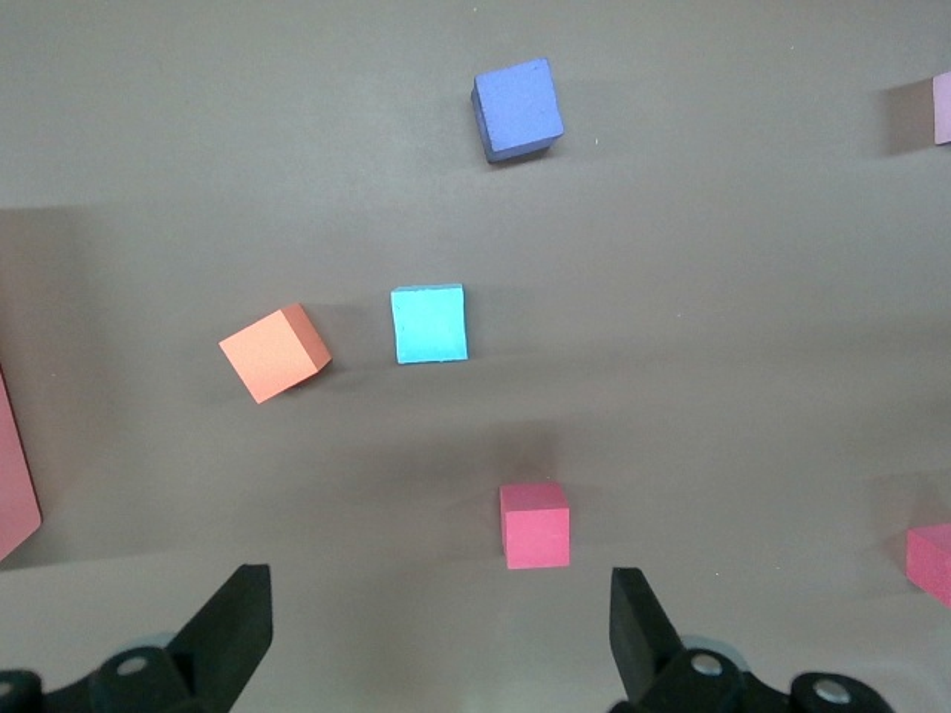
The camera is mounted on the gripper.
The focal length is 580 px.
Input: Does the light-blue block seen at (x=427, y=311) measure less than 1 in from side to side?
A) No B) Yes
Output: A) No
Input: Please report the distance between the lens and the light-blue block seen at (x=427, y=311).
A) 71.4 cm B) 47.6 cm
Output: B) 47.6 cm
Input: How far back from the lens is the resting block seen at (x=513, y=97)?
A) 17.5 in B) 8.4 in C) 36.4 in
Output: A) 17.5 in
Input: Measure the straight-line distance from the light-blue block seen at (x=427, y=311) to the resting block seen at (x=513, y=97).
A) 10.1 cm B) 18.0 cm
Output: B) 18.0 cm
